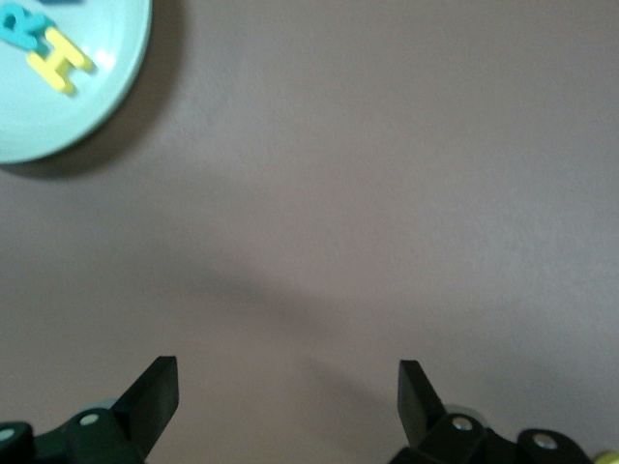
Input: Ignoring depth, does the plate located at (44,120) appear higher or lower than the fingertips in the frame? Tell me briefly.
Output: The plate located at (44,120) is higher in the frame.
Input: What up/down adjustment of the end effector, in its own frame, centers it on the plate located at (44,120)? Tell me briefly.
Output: Shift 13.2 centimetres up.
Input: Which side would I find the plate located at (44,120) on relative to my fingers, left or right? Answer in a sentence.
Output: To bring the tool in line with the plate located at (44,120), nudge it left.
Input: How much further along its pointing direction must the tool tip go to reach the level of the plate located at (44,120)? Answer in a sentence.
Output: The fingertips would draw even with the plate located at (44,120) after a forward move of 9.7 centimetres.
